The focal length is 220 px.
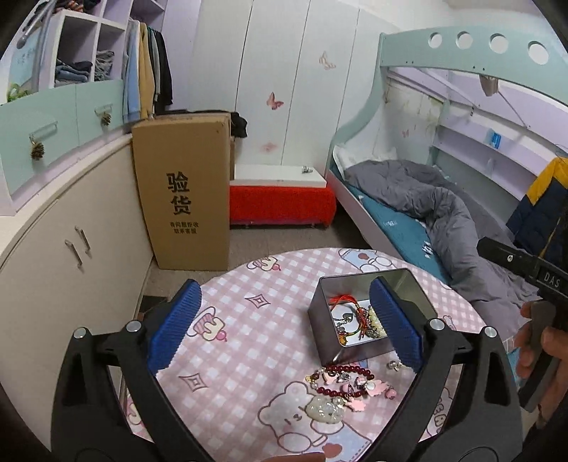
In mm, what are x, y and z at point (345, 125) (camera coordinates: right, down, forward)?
(485, -755, 1608)

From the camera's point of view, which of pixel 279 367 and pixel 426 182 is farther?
pixel 426 182

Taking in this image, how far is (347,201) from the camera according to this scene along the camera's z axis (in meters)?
1.455

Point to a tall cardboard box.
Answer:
(181, 191)

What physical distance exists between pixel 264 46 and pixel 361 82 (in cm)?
79.2

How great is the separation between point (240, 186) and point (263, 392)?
1276mm

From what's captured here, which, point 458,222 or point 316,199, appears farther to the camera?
point 316,199

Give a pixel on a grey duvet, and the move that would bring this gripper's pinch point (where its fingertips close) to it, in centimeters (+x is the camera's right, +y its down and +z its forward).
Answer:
(443, 213), offset (85.2, -6.8, 83.0)

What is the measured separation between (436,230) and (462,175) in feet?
3.717

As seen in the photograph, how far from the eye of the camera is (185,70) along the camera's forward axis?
1.093 metres

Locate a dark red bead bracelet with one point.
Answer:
(341, 381)

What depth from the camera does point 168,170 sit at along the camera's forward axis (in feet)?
2.815

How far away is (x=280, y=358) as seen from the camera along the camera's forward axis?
222 mm

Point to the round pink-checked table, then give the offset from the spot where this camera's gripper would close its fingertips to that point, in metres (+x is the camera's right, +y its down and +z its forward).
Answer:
[255, 320], offset (-0.039, 0.096, 0.132)

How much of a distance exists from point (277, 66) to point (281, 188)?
0.889 m

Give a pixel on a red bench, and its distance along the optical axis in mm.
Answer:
[280, 202], 1470 mm

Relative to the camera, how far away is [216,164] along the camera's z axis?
0.901 m

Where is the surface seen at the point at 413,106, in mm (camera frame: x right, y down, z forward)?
(1164, -1036, 1562)

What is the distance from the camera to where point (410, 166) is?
147.8cm

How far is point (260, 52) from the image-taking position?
1.189 meters

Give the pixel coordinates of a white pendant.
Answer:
[325, 408]

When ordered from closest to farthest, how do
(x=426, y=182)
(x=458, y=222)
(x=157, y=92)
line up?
(x=458, y=222) < (x=157, y=92) < (x=426, y=182)

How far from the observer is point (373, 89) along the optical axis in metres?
1.443
